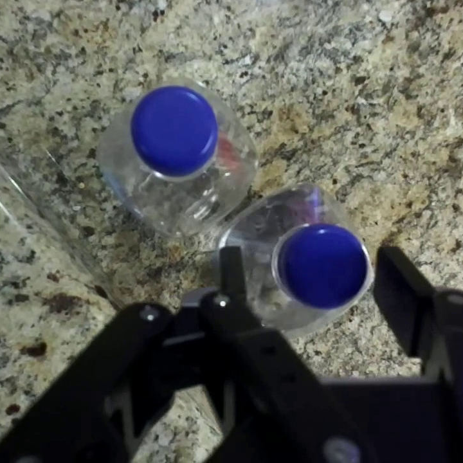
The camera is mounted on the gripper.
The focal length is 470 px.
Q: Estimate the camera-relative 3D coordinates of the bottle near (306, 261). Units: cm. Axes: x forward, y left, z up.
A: [16.2, -2.7, -1.0]
